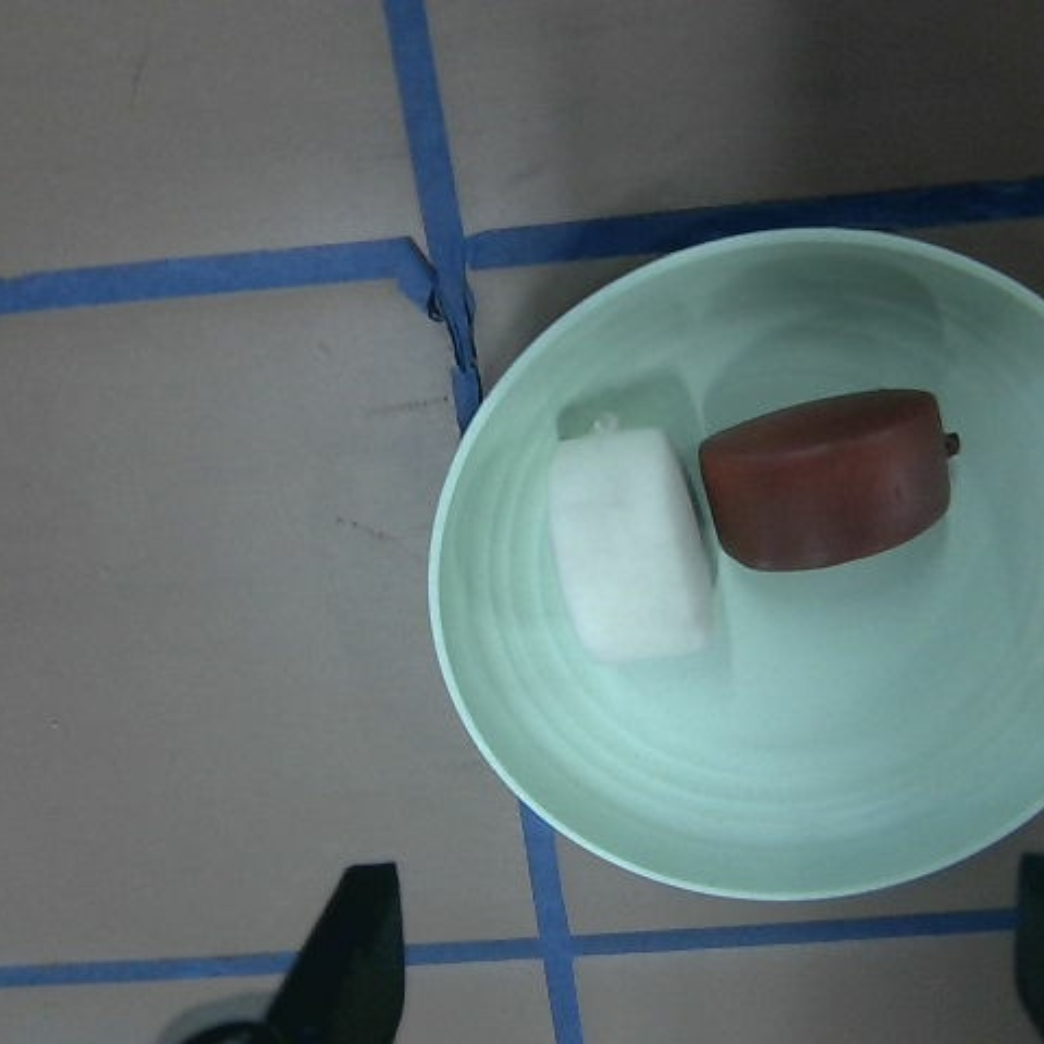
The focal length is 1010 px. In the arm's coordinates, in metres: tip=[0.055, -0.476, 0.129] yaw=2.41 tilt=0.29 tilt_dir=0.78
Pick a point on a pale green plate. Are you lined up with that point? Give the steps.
Pale green plate: pixel (881, 712)
Going straight down, the gripper lands at: (679, 605)
Gap right in the picture ≈ 0.064 m
Gap up in the picture ≈ -0.056 m
Picture right, in the arm's axes = (cos(yaw), sin(yaw)) = (cos(2.41), sin(2.41)) = (-0.744, 0.668)
Picture up, in the arm's axes = (-sin(yaw), cos(yaw)) = (-0.668, -0.744)
Move = gap right × picture right + gap up × picture up = 0.064 × (-0.744, 0.668) + (-0.056) × (-0.668, -0.744) = (-0.010, 0.084) m
Target = tip + move = (0.055, -0.476) + (-0.010, 0.084) = (0.045, -0.392) m
Length of the move = √((-0.010)² + 0.084²) = 0.085 m
Lined up (within 0.02 m)? 0.085 ≥ 0.02, so no
